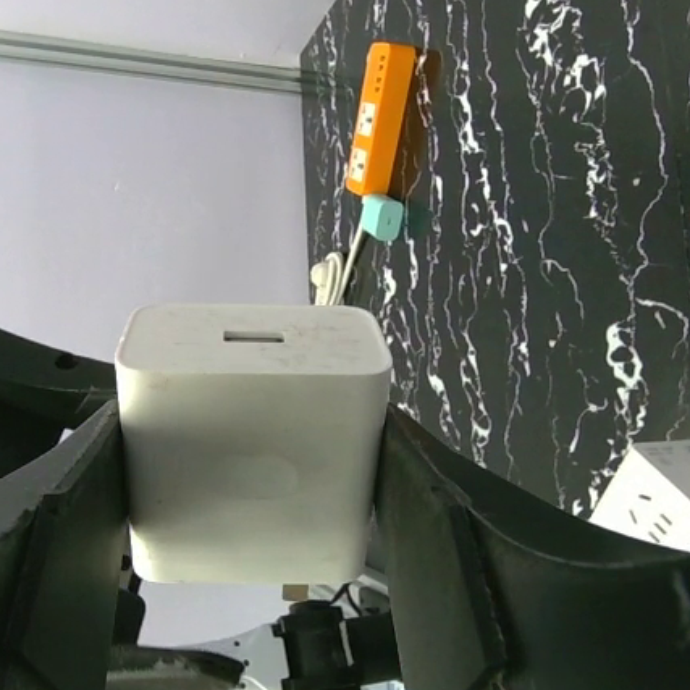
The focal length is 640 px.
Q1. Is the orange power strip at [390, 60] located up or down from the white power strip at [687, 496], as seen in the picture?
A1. up

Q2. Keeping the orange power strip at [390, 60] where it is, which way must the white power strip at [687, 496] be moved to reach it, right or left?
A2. left

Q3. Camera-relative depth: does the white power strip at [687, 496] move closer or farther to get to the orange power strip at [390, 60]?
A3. farther

